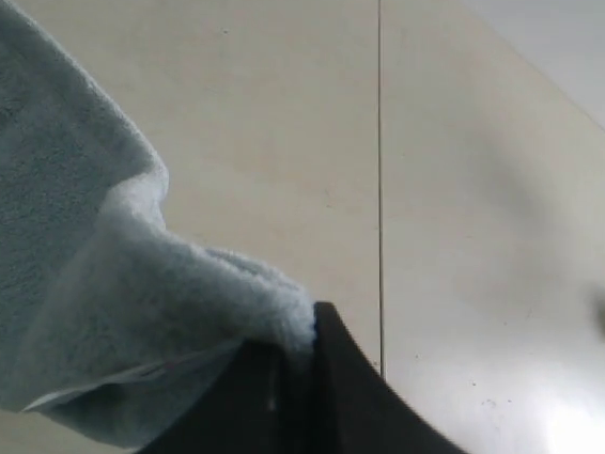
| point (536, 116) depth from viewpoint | 80.5 centimeters. |
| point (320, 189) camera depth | 44.8 centimeters. |
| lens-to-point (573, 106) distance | 93.0 centimeters. |
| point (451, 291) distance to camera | 53.7 centimeters. |
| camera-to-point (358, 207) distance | 47.5 centimeters. |
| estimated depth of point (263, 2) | 46.0 centimeters. |
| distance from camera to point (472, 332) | 54.3 centimeters. |
